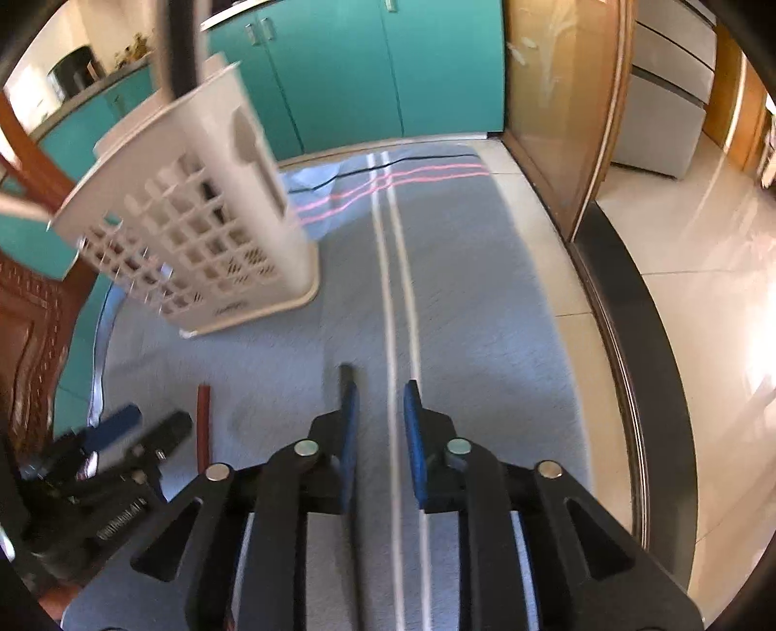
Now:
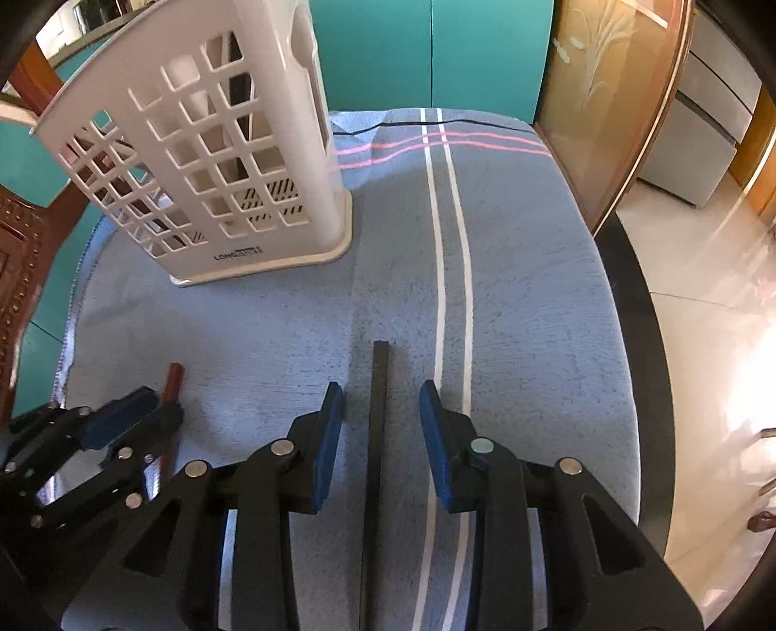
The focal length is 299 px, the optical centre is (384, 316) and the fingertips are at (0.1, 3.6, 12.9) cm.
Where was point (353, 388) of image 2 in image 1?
[326, 404]
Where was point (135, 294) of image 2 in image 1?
[151, 349]
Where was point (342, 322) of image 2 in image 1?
[315, 352]
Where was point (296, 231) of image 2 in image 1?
[271, 285]
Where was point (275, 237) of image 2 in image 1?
[256, 292]
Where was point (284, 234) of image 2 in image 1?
[263, 288]
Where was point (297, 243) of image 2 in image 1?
[275, 294]
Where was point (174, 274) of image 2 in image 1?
[183, 328]
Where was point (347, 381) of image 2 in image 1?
[321, 399]
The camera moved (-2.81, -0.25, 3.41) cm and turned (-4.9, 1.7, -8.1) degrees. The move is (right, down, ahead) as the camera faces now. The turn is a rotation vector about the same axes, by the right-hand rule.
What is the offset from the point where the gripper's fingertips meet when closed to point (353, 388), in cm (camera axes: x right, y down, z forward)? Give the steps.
Same point in image 1: (326, 404)
Lens distortion: small
With the camera's turn undone = (326, 404) rotated by (4.9, -1.7, 8.1) degrees = (308, 368)
Shift in x = 308 - 353 = -45 px
Pixels from centre = 308 - 384 = -76 px
Depth = (focal length · move right - pixels from centre · move ahead) / shift = (299 · (-2.81) - (-76) · 3.41) / (-45) = (-840.19 - (-259.16)) / (-45) = -581.03 / (-45) = 12.9 cm
Right of the camera = (x - centre x) · depth / focal length = (353 - 384) · 12.9 / 299 = -1.3 cm
Down from the camera = (y - centre y) · depth / focal length = (388 - 316) · 12.9 / 299 = 3.1 cm
From the fingertips = (right, down, depth) - fingertips = (-1.3, 3.1, 12.9) - (0.1, 3.6, 12.9) = (-1.4, -0.5, 0.0) cm
Would closing now pinch that exact spot? yes
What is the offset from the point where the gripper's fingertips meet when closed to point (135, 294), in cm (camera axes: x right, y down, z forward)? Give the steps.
Same point in image 1: (151, 349)
Lens distortion: too large to triangulate
Estimated depth ≈ 15.8 cm
Right of the camera ≈ -17.8 cm
Down from the camera ≈ -1.5 cm
From the fingertips = (right, down, depth) - fingertips = (-17.8, -1.5, 15.8) - (0.1, 3.6, 12.9) = (-17.9, -5.1, 2.9) cm
Would closing now pinch that exact spot? no
